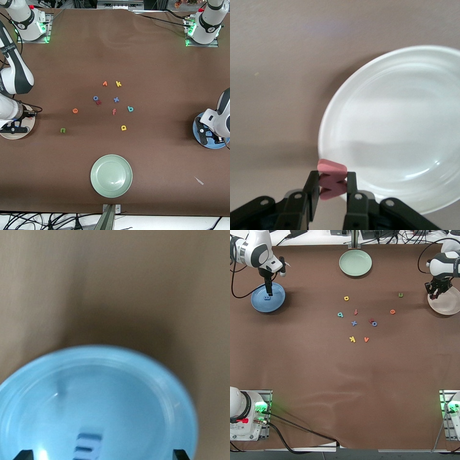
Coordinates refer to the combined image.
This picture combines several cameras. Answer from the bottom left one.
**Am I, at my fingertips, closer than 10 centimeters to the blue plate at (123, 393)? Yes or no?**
yes

